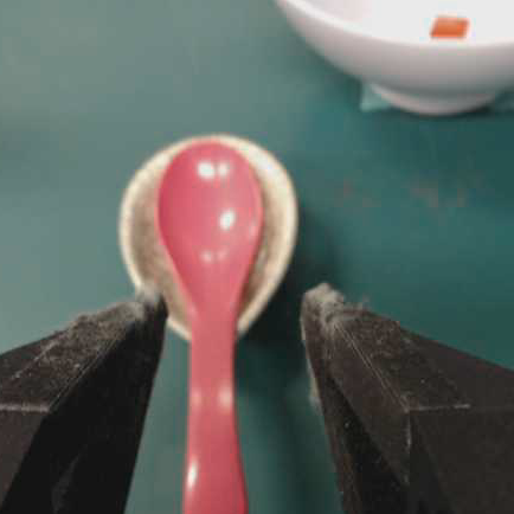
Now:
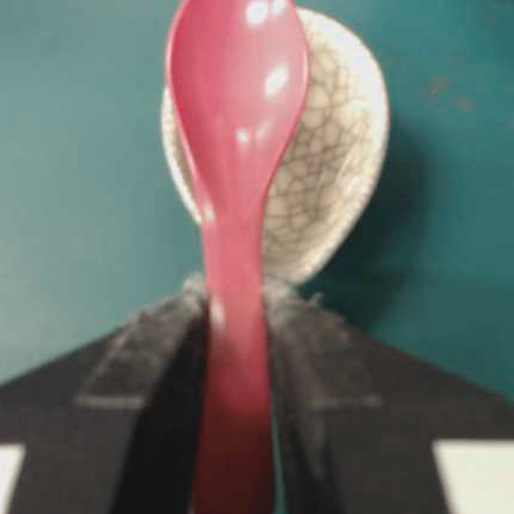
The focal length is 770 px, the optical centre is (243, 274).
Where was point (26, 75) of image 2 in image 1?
[12, 200]
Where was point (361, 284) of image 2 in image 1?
[284, 349]
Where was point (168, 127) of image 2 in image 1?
[126, 232]
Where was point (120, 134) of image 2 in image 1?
[88, 242]
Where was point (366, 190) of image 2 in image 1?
[279, 270]
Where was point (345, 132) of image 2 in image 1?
[265, 228]
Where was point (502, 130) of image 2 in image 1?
[397, 220]
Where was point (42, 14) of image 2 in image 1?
[25, 151]
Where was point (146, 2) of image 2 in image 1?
[110, 137]
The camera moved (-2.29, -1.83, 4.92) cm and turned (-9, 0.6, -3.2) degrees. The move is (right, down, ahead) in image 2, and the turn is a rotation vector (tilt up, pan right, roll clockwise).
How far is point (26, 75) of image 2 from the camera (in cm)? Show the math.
Same point in image 1: (12, 200)
Lens distortion: small
Without the rotation = (12, 200) rotated by (9, -0.6, 3.2) degrees = (4, 61)
Shift in x = 4 − 26 = -22 px
Pixels from centre = 4 − 243 = -239 px
Depth = (focal length × move right − pixels from centre × move ahead) / shift = (770 × (-2.29) − (-239) × 4.92) / (-22) = (-1763.3 − (-1175.88)) / (-22) = -587.42 / (-22) = 26.7 cm
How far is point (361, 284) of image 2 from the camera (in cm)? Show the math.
Same point in image 1: (284, 349)
Lens distortion: small
Without the rotation = (284, 349) rotated by (9, -0.6, 3.2) degrees = (275, 230)
Shift in x = 275 − 361 = -86 px
Pixels from centre = 275 − 243 = 32 px
Depth = (focal length × move right − pixels from centre × move ahead) / shift = (770 × (-2.29) − 32 × 4.92) / (-86) = (-1763.3 − 157.44) / (-86) = -1920.74 / (-86) = 22.3 cm
